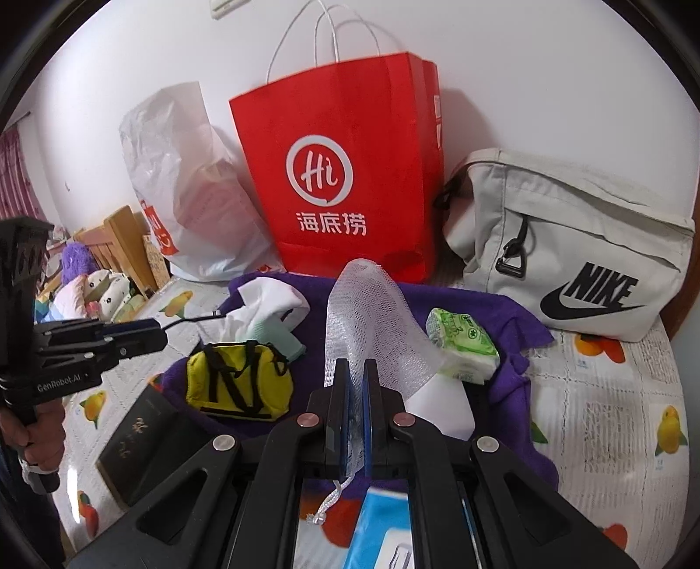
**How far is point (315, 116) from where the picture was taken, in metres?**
0.227

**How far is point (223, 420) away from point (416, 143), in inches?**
12.6

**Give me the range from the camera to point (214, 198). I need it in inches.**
12.9

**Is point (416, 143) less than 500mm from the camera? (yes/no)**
Yes.

